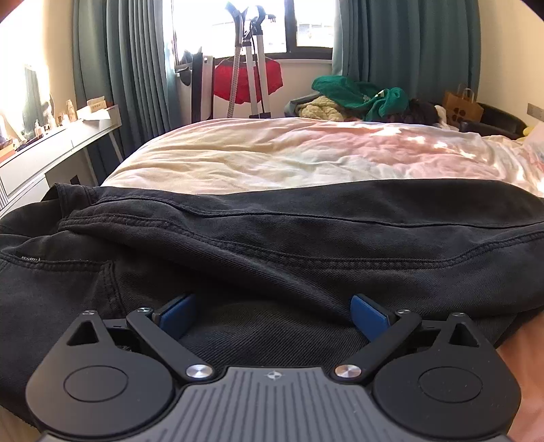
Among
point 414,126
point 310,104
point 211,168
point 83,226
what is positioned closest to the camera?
point 83,226

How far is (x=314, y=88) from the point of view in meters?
1.363

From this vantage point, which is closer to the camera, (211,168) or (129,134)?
(211,168)

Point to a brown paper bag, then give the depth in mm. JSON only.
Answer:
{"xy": [462, 105], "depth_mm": 1236}

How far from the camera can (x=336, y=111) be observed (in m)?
1.318

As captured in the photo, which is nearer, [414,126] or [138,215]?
[138,215]

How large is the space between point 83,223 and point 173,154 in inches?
11.69

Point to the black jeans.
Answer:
(272, 238)

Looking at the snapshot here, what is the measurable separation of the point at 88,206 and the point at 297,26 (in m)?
1.903

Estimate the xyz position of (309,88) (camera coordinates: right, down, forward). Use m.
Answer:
(0.239, -1.026, 1.529)

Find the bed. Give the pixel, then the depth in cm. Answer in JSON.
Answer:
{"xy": [289, 153], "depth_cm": 45.5}

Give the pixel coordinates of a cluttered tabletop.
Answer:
(51, 139)

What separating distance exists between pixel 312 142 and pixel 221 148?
0.180 metres

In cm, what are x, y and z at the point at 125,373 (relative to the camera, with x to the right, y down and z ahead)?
(-4.0, 3.7, 5.3)

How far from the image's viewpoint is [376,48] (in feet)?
4.137

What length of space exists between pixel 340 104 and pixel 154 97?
1.212 metres

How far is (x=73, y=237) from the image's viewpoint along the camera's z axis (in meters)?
0.172

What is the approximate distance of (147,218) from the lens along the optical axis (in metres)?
0.191

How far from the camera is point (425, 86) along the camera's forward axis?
1413 millimetres

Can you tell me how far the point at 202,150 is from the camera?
446 millimetres

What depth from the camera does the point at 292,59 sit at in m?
1.437

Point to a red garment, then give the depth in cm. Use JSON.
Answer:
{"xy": [225, 80], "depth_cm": 114.3}
